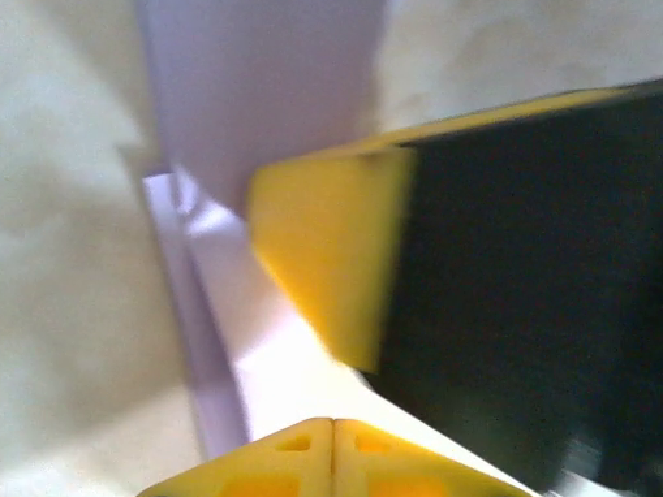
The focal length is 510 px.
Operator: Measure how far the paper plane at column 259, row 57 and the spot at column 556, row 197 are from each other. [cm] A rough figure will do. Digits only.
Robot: 6
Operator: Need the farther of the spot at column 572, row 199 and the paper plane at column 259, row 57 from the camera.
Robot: paper plane at column 259, row 57
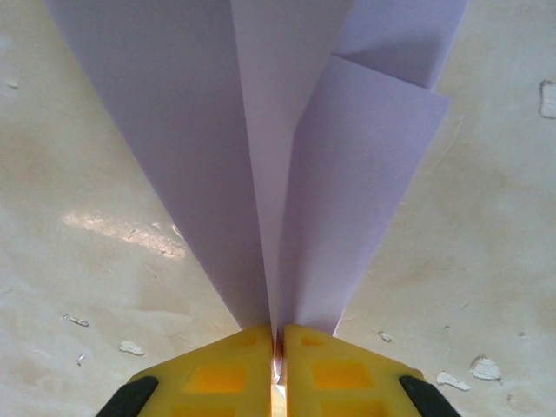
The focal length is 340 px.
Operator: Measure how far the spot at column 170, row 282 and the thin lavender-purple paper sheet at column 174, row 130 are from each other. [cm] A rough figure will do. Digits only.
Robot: 4
